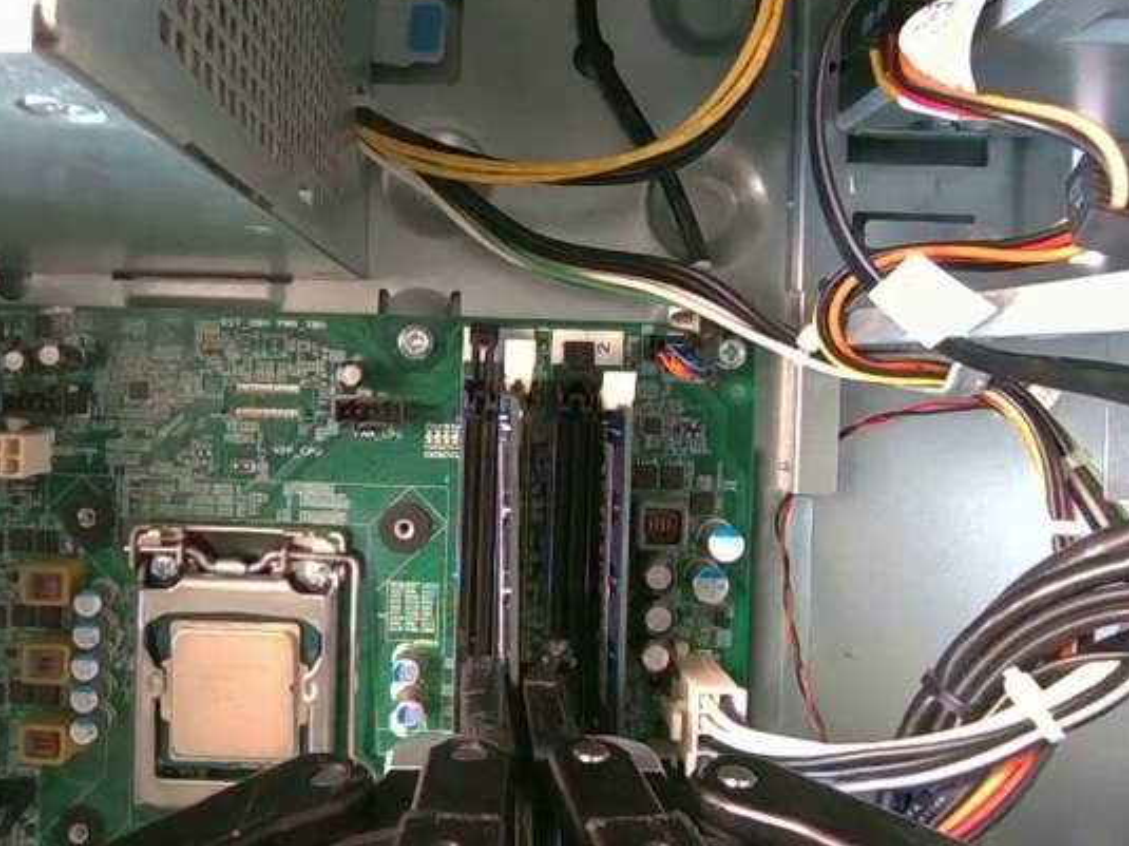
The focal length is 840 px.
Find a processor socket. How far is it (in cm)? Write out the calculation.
Location: (235, 684)
Edges: (229, 761), (233, 622)
Span in the image = √((233 − 229)² + (761 − 622)²) = 139 px
Physical span ≈ 3.2 cm
Depth = focal length × physical span / span in the image = 840 × 3.2 / 139 = 19.3 cm
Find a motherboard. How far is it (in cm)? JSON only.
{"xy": [214, 420], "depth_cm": 19.5}
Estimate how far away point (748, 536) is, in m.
0.192
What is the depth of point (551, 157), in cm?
20.4
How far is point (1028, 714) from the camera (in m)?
0.136
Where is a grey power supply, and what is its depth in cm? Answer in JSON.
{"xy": [106, 41], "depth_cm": 6.2}
